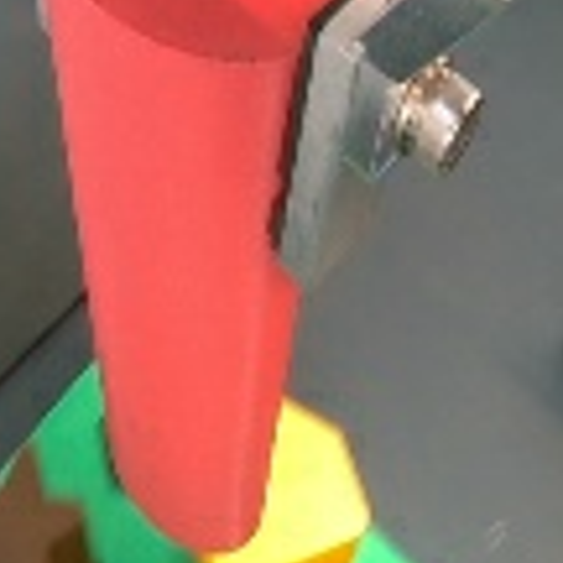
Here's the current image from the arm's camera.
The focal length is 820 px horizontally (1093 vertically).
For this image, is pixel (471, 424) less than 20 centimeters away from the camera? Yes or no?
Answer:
no
